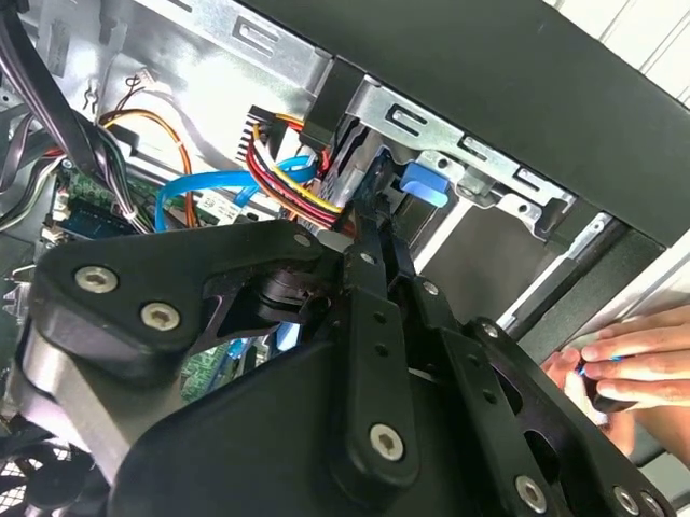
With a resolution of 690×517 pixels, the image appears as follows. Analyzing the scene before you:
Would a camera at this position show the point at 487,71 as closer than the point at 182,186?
Yes

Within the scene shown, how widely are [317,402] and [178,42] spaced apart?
26.2 cm

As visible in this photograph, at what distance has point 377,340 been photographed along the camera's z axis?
0.270 ft

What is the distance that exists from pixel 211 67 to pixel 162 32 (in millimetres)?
33

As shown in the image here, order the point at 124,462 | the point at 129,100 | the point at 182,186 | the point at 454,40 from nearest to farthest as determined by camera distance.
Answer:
the point at 124,462, the point at 454,40, the point at 182,186, the point at 129,100

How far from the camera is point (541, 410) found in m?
0.10

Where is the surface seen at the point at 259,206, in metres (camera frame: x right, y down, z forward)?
(-0.057, -0.034, 0.292)

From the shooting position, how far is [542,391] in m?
0.10

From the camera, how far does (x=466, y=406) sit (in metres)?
0.08

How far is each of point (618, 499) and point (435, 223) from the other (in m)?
0.10

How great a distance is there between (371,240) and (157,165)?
0.22 m

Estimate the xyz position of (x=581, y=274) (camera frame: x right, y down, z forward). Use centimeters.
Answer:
(8.6, 0.6, 15.3)

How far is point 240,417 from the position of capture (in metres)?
0.06

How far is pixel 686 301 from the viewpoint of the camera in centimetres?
39.3

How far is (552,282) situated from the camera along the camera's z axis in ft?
0.53

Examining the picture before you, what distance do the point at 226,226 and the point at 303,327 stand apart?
0.03 metres

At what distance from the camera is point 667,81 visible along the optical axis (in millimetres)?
286

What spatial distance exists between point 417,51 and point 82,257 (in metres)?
0.09

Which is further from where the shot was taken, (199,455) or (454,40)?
(454,40)

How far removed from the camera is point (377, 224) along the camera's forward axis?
0.502 feet

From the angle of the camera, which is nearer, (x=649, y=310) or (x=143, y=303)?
(x=143, y=303)

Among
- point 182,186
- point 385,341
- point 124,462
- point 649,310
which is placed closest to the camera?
point 124,462

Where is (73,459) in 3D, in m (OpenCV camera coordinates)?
(-0.215, 0.162, 0.338)
